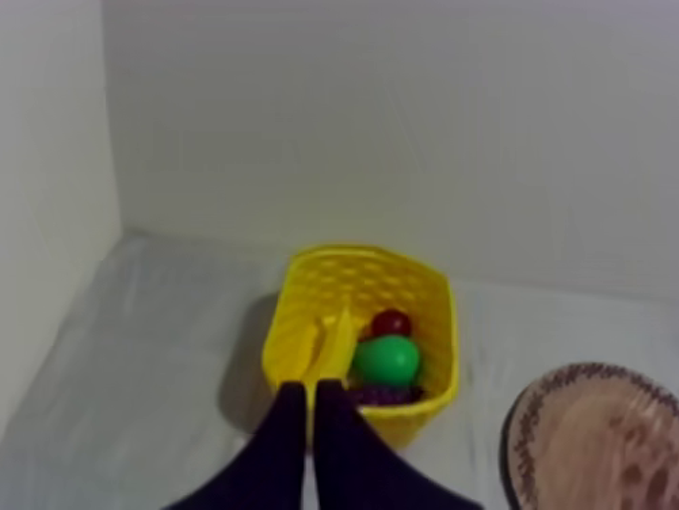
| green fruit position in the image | (385, 361) |
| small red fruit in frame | yes |
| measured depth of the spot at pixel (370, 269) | 25.4 inches |
